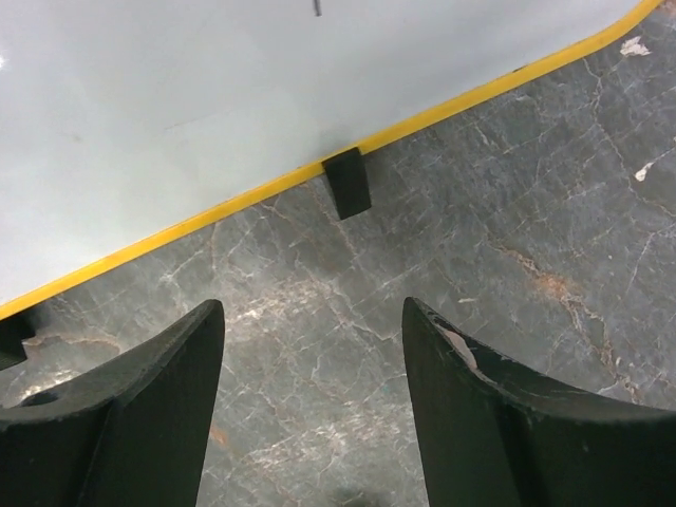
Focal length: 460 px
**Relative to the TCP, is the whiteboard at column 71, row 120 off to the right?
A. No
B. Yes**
A

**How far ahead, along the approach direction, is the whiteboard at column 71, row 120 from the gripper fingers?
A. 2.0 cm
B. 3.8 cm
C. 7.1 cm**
A

